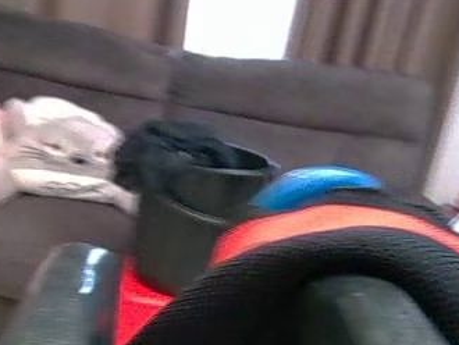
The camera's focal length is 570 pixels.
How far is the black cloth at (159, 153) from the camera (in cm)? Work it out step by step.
Actual size ≈ 20.1 cm
Edges: (116, 167), (216, 136)
Apparent size = √((216 − 116)² + (167 − 136)²) = 105 px
Distance = focal length × actual size ÷ apparent size = 570 × 20.1 ÷ 105 = 109.1 cm
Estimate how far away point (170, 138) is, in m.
1.05
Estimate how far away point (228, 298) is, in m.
0.10
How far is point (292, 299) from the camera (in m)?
0.09
